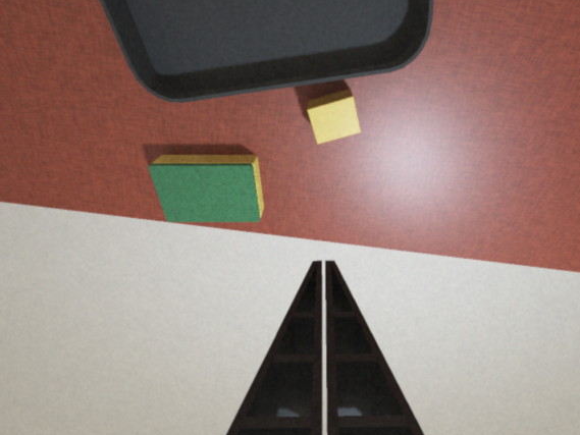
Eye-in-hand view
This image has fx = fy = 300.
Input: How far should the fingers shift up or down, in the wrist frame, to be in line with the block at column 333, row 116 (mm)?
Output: 14 up
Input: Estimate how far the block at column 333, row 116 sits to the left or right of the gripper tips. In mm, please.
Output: 11 to the right
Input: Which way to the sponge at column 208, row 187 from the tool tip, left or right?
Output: left
